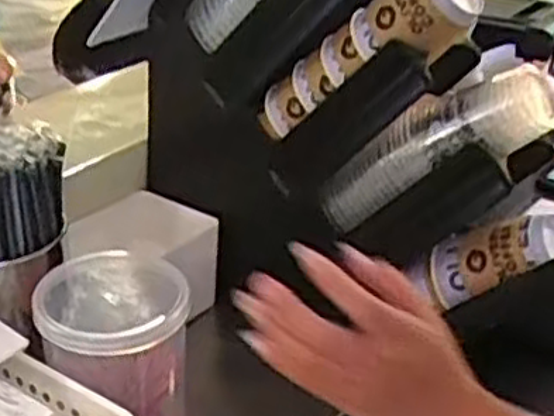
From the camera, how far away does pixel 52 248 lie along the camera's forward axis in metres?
0.73

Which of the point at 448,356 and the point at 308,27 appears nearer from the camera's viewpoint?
the point at 448,356

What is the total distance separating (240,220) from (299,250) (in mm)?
444

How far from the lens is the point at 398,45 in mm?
762

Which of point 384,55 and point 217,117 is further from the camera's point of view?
point 217,117

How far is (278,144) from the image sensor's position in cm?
87.4

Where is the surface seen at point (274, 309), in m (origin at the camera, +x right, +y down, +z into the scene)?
(-0.002, 0.057, 0.502)

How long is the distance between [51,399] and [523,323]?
0.43 m

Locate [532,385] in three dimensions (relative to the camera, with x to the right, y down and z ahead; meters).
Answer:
(0.258, 0.180, 0.913)

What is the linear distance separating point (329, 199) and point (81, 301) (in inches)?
10.66

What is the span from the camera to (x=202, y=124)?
89.3cm

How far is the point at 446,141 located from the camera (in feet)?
2.61

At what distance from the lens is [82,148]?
998mm

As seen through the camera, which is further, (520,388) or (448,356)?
(520,388)

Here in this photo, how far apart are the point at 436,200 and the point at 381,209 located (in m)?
0.05

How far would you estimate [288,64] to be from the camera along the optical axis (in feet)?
2.75

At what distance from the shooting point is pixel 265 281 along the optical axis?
0.50m

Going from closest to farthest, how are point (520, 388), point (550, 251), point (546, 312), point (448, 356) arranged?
1. point (448, 356)
2. point (550, 251)
3. point (546, 312)
4. point (520, 388)

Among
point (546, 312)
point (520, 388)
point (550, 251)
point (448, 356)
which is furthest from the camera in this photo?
point (520, 388)

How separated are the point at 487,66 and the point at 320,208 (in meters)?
0.32

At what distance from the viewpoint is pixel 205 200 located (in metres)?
0.94

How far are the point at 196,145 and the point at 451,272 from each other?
28.4 cm

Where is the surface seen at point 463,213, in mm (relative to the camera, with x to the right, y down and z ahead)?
(172, 5, 835)
